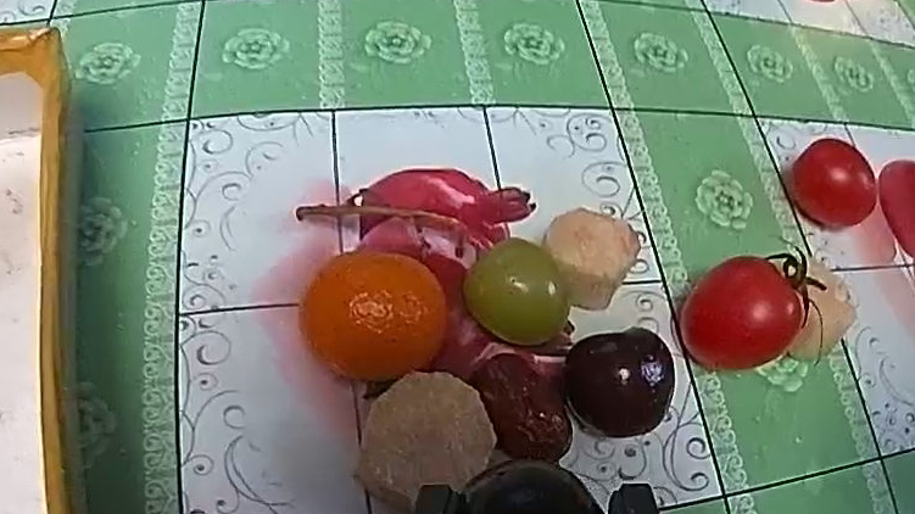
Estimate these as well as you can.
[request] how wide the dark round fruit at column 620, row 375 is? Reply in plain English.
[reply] It measures about 2.8 centimetres.
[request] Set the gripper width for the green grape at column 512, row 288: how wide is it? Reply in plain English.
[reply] Looks like 2.8 centimetres.
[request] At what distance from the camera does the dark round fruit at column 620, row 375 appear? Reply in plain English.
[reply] 18.2 centimetres.
